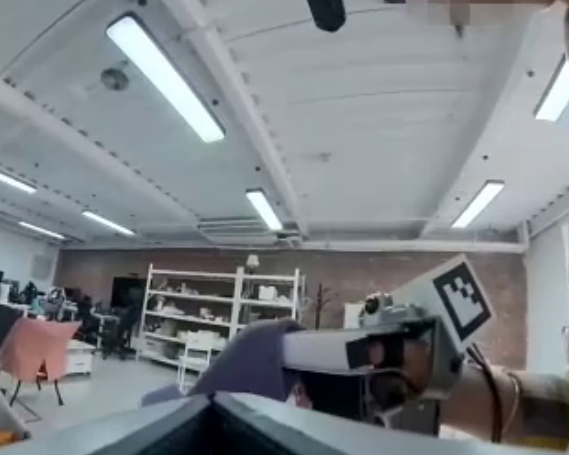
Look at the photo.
- I'd like the distance from the camera to the spot at pixel [380, 391]. In cm, please. Roughly is fine.
- Approximately 21cm.
- Estimate the true distance between the spot at pixel [402, 386] and the spot at pixel [318, 338]. In cm, please. Roughly is fine.
- Approximately 8cm.
- Let me know the depth of the spot at pixel [318, 338]. In cm, please. Roughly is fine.
- Approximately 20cm.
- Calculate the distance from the spot at pixel [380, 391] to the spot at pixel [415, 296]. In cm, please. Roughly is fine.
- Approximately 8cm.
- Does the gap between the lens and the spot at pixel [265, 364] exceed 35cm?
- No.
- Pick the farther one: the spot at pixel [349, 344] or the spot at pixel [415, 296].
- The spot at pixel [415, 296].
- Camera distance of the spot at pixel [316, 344] in cm? Roughly is fine.
- Approximately 20cm.
